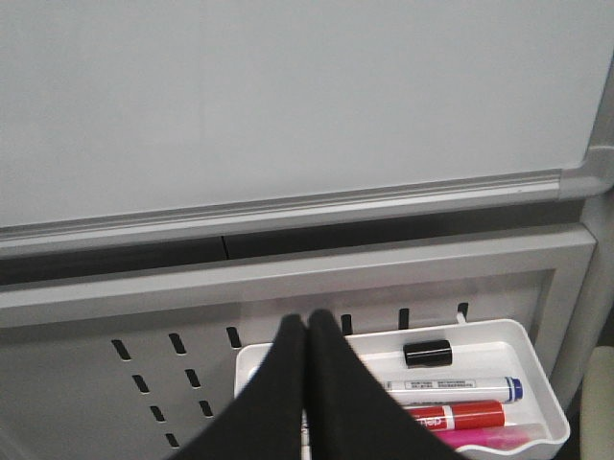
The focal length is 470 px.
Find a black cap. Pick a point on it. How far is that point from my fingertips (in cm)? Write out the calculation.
Where the fingertips would meet: at (313, 347), depth ≈ 11.7 cm
Black cap: at (426, 355), depth ≈ 32.3 cm
Ahead = object depth - fingertip depth = 32.3 - 11.7 = 20.6 cm
Right of the fingertips ≈ 7.9 cm
Down from the fingertips ≈ 6.1 cm
Straight-line distance = √(ahead² + right² + down²) = √(20.6² + 7.9² + 6.1²) = 22.9 cm
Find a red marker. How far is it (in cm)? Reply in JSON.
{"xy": [450, 415], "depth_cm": 28.8}
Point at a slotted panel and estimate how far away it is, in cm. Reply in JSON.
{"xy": [96, 374], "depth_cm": 35.7}
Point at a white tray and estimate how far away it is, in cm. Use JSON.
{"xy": [536, 368], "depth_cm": 30.5}
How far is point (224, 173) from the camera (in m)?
0.258
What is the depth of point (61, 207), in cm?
25.9
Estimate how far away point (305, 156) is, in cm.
25.8
